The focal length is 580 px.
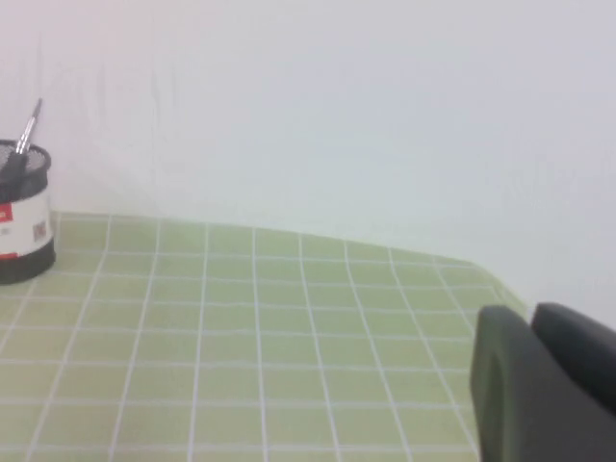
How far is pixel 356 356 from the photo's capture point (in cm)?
48.0

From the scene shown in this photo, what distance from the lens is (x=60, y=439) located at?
1.218ft

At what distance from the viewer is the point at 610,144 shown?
1.836ft

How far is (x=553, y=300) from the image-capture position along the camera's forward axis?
0.643 meters

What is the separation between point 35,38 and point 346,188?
1.052ft

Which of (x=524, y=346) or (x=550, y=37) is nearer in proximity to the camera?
(x=524, y=346)

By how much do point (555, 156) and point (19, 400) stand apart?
19.95 inches

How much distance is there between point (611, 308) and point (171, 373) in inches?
19.11

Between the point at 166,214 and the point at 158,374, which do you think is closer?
the point at 158,374

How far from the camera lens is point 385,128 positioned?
55.9 centimetres

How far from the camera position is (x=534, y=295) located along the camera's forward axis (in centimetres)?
63.6

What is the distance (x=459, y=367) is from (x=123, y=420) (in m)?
0.270

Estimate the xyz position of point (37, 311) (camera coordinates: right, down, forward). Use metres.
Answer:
(-0.214, 0.060, 0.476)

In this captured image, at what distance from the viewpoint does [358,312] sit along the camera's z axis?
532mm

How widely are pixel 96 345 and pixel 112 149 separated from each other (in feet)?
0.693

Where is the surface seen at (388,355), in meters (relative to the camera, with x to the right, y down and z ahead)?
(0.074, 0.099, 0.487)

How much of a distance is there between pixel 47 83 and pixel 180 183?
15.1cm

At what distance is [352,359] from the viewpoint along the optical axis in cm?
47.6

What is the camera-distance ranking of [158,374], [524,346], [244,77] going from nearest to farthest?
[524,346], [158,374], [244,77]

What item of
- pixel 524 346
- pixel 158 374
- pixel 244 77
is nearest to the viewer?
pixel 524 346

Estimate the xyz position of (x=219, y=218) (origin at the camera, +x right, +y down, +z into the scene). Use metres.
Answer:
(-0.084, -0.020, 0.605)

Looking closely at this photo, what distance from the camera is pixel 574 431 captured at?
7.1cm

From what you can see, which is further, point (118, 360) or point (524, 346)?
point (118, 360)
